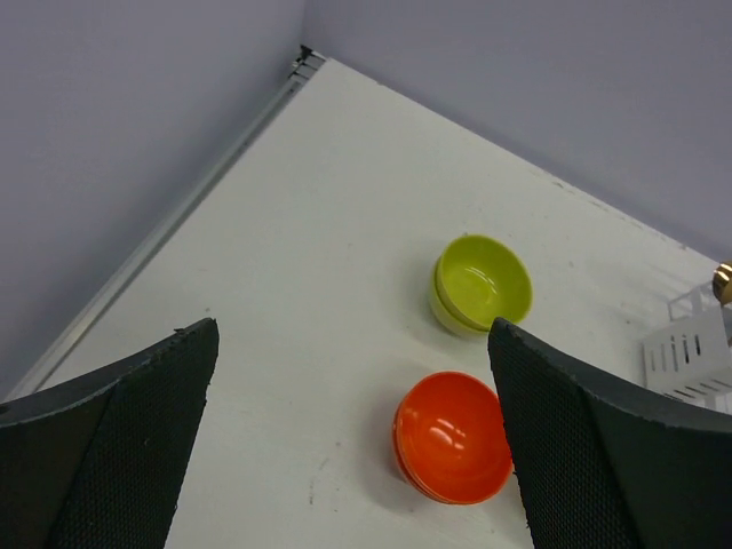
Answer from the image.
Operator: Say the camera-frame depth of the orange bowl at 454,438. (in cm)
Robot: Close to 43.8 centimetres.
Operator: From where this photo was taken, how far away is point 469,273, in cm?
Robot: 53.3 centimetres, roughly.
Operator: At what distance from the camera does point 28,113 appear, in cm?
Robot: Its depth is about 31.0 centimetres.
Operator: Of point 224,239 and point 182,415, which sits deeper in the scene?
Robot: Point 224,239 is farther.
